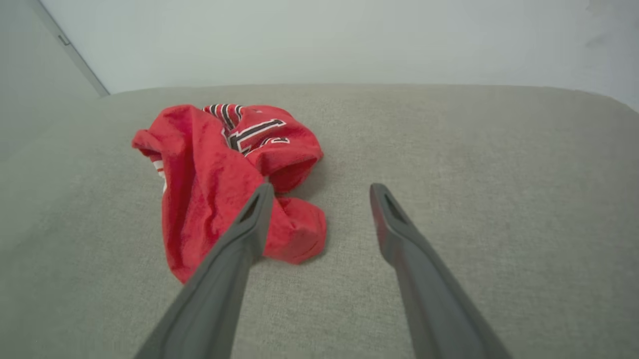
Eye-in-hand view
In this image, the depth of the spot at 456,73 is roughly 21.6 in.
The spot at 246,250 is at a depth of 3.2 in.
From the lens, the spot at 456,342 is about 2.0 in away.
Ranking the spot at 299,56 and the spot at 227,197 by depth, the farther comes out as the spot at 299,56.
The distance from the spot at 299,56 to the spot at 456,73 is 14.7 in.
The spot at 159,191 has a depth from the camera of 11.5 in.
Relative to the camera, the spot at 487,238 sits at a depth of 8.3 in.
